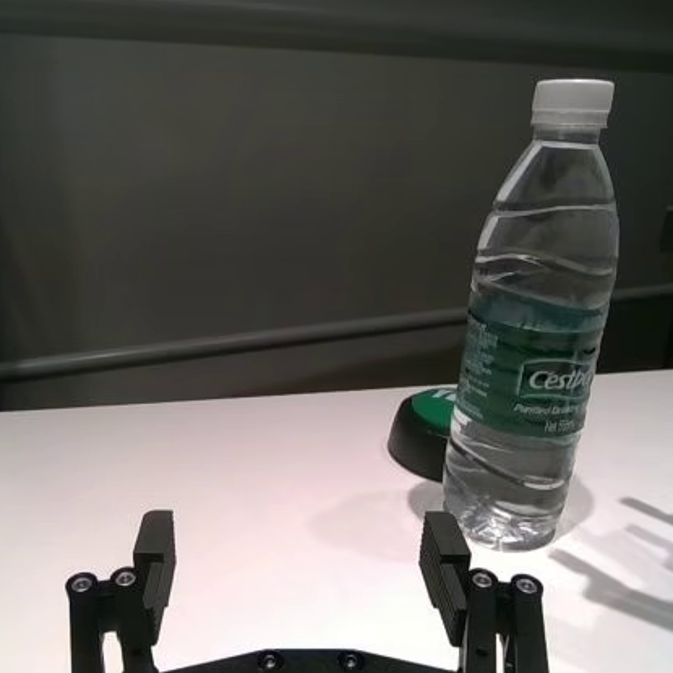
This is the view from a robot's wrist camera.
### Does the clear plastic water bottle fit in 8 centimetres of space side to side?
Yes.

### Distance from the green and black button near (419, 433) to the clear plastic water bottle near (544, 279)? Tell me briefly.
Somewhere around 14.6 centimetres.

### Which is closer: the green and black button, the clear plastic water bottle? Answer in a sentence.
It looks like the clear plastic water bottle is nearer.

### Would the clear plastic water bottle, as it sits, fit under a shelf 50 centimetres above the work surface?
Yes.

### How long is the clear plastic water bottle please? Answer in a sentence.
I make the clear plastic water bottle about 21.6 centimetres.

